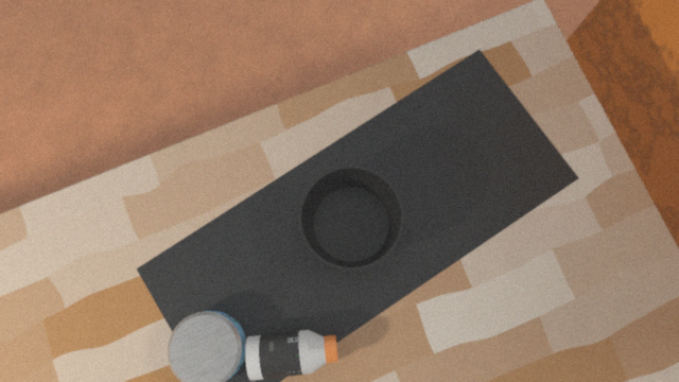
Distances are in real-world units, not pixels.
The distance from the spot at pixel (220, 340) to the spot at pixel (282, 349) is 0.074 m.
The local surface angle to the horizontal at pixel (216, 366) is 0°.
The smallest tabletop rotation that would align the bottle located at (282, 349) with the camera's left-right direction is 6°.
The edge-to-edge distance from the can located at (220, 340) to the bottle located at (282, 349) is 0.007 m.
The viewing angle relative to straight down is 11°.
